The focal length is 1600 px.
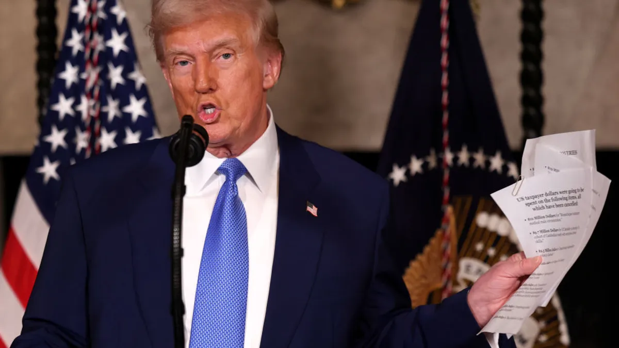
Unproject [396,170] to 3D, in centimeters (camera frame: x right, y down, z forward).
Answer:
(34, -1, 626)

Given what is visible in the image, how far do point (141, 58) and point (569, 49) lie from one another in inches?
85.1

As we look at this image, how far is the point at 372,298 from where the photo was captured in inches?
149

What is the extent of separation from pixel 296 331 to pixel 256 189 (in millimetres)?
469

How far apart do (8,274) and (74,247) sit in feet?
8.47

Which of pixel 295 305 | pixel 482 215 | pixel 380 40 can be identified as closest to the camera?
pixel 295 305

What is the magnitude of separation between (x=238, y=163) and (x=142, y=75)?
9.44 feet

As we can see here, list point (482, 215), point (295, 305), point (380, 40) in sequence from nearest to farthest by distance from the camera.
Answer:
point (295, 305) < point (482, 215) < point (380, 40)

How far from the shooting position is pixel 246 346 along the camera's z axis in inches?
137

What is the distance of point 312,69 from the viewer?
26.5 feet

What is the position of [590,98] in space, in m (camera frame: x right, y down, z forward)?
(1.38, -0.37, 7.87)

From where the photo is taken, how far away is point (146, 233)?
12.0 ft

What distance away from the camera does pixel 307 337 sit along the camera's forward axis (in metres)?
3.53

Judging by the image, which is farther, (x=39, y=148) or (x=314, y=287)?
(x=39, y=148)

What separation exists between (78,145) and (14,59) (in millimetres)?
2086

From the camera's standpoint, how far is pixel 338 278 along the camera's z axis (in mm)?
3686

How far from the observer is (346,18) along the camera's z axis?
8.03 metres

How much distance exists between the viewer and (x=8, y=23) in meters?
8.36

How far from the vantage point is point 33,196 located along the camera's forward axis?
6371mm

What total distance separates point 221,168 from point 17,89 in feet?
15.9

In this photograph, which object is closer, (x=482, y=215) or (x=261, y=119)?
(x=261, y=119)

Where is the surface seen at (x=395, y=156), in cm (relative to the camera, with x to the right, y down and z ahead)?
(34, -7, 629)
